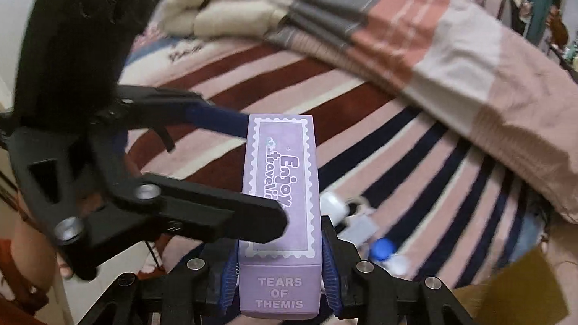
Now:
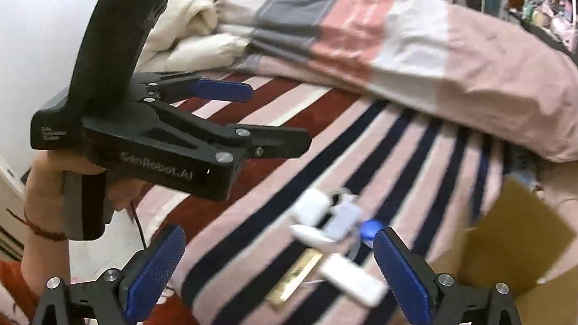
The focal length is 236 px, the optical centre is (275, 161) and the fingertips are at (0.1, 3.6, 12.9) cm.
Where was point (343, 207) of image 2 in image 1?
[359, 220]
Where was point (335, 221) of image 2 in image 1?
[348, 233]
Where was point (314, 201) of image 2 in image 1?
[330, 206]
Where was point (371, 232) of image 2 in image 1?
[382, 252]
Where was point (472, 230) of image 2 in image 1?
[485, 285]
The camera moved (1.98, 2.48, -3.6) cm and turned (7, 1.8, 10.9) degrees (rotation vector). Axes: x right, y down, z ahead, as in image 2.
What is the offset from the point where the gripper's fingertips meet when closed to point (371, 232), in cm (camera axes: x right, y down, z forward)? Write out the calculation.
Match in image 1: (382, 252)
Lens distortion: too large to triangulate
Depth ~ 28.4 cm
Right of the camera ~ 12.6 cm
Down from the camera ~ 9.3 cm
From the fingertips = (right, down, depth) - fingertips = (12.6, 9.3, 28.4) - (0.1, 3.6, 12.9) = (12.5, 5.7, 15.5) cm
If I closed now, would that point be between the fingertips? no
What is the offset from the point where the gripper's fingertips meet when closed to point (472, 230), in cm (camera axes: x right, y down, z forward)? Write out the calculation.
Match in image 1: (485, 285)
Lens distortion: too large to triangulate
Depth ~ 16.2 cm
Right of the camera ~ 19.1 cm
Down from the camera ~ 6.7 cm
From the fingertips = (right, down, depth) - fingertips = (19.1, 6.7, 16.2) - (0.1, 3.6, 12.9) = (19.0, 3.1, 3.3) cm
If I closed now, would that point be between the fingertips? no
